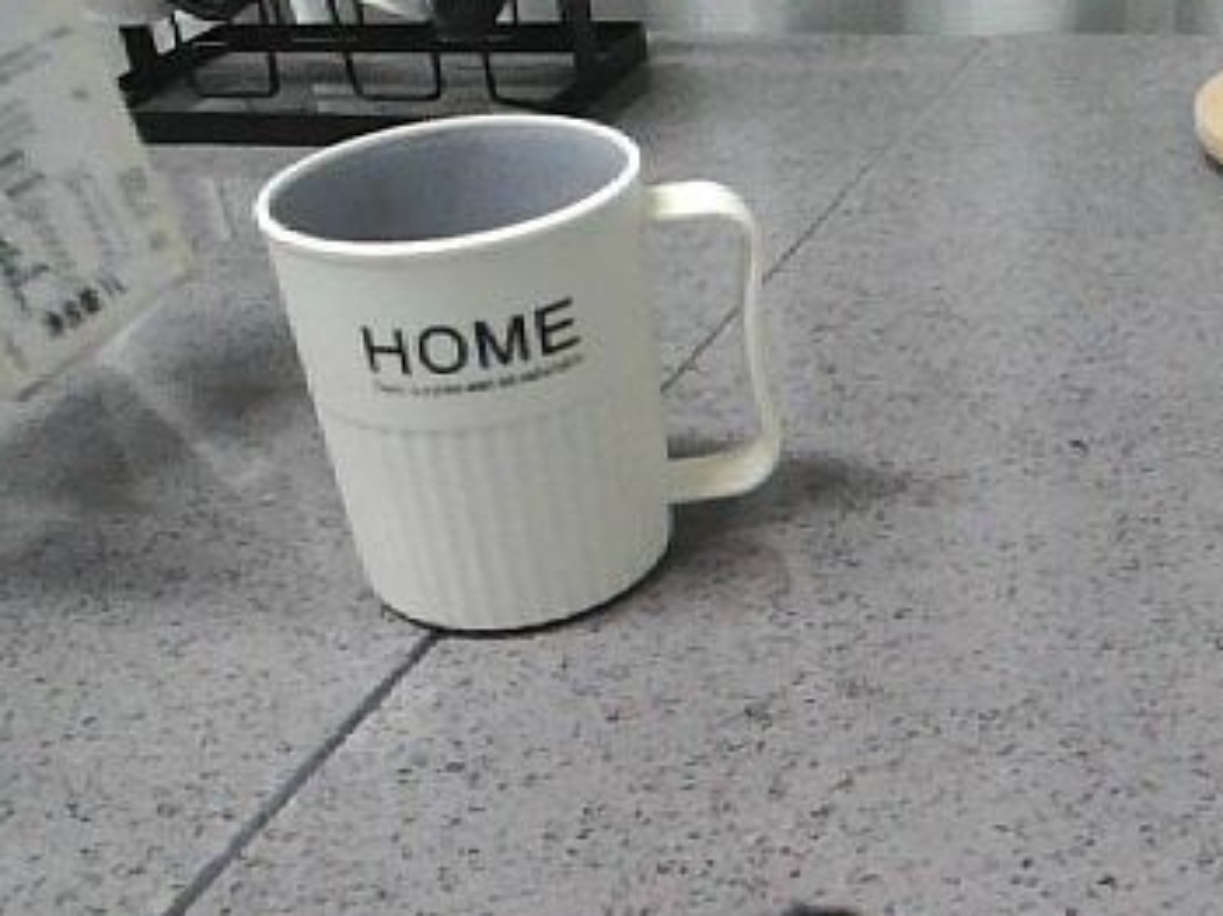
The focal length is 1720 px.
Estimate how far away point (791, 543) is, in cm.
41.5
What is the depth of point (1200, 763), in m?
0.334
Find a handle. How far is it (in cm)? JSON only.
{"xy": [728, 470], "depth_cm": 42.0}
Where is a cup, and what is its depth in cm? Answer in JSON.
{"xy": [459, 256], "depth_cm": 34.0}
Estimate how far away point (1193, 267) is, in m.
0.531
